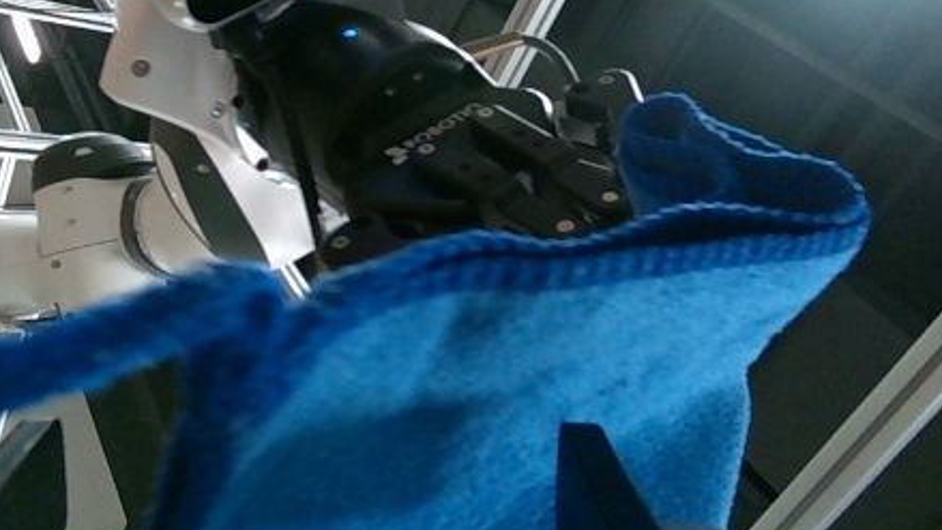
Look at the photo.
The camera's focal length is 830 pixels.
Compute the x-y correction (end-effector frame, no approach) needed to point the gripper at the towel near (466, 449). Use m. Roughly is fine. right by 0.03, up by 0.02
